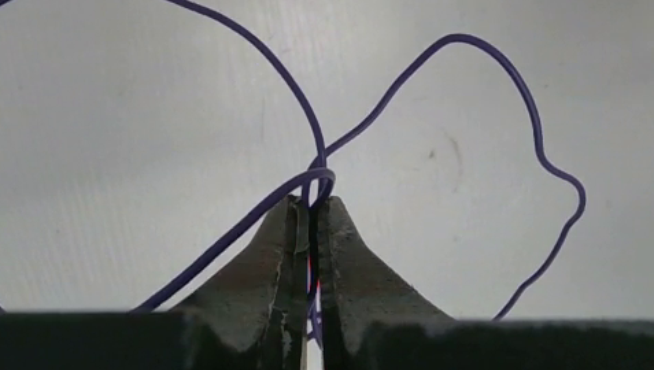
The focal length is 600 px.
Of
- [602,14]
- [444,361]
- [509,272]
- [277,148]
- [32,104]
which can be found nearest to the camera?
[444,361]

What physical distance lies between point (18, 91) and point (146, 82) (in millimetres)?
61

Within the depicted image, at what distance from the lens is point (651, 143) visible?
0.402 m

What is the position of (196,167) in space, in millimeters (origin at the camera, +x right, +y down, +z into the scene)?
(-71, -10, 326)

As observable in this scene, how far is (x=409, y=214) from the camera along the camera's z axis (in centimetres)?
36.9

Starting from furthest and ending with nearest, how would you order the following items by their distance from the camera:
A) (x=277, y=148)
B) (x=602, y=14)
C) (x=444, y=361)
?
1. (x=602, y=14)
2. (x=277, y=148)
3. (x=444, y=361)

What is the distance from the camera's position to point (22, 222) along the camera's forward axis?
12.24 inches

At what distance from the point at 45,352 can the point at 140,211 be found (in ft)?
0.998

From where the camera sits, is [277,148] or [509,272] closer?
[277,148]

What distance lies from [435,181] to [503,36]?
0.096 metres

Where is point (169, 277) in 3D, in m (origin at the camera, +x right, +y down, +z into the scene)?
(-0.090, 0.052, 0.342)

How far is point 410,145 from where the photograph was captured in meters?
0.355

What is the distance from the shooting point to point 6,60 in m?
0.284

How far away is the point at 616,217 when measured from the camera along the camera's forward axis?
1.355 feet

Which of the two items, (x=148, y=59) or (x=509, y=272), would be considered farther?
(x=509, y=272)

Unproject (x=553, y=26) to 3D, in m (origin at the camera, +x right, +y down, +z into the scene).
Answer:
(0.137, -0.096, 0.355)

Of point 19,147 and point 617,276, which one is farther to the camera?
point 617,276

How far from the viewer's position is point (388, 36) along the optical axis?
331 mm

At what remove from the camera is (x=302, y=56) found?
12.66 inches

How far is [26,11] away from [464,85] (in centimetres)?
24.0

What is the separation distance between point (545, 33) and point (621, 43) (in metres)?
0.057

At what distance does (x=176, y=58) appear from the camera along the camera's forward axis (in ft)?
0.999

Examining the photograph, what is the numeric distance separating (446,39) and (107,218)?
21.4 cm
